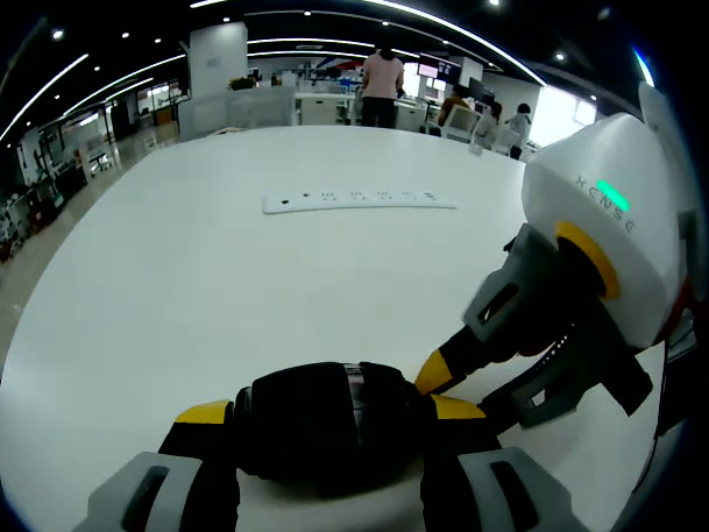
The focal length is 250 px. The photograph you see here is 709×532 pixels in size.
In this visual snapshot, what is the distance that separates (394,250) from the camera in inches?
10.79

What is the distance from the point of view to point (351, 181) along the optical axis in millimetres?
406

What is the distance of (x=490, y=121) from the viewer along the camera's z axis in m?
2.923

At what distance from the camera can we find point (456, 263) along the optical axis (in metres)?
0.274

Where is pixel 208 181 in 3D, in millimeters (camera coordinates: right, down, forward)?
(-263, -161, 377)

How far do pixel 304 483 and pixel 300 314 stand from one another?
0.131m

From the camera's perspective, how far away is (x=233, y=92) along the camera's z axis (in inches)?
27.41

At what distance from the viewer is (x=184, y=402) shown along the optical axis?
0.407ft

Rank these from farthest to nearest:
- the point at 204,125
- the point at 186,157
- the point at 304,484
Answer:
the point at 204,125 > the point at 186,157 > the point at 304,484

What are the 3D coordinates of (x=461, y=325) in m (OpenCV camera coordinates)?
(0.099, 0.053, 0.207)

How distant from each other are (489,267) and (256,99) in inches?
38.18

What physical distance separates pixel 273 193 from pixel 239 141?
0.401 m

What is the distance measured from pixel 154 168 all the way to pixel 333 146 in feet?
1.594

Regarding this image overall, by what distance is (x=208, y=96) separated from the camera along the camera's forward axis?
659 millimetres

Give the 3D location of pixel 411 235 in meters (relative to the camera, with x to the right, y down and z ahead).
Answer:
(0.071, -0.038, 0.302)

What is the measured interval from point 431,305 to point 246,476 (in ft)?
0.673

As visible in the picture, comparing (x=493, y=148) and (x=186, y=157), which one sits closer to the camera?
(x=186, y=157)

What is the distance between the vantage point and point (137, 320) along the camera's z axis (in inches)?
6.33

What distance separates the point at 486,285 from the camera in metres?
0.126

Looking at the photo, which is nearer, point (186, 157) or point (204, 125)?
point (186, 157)

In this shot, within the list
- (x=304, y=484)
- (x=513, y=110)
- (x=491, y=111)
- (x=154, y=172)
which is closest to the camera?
(x=304, y=484)

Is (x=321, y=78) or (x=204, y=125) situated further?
(x=321, y=78)

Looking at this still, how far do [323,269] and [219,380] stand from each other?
13.9 cm
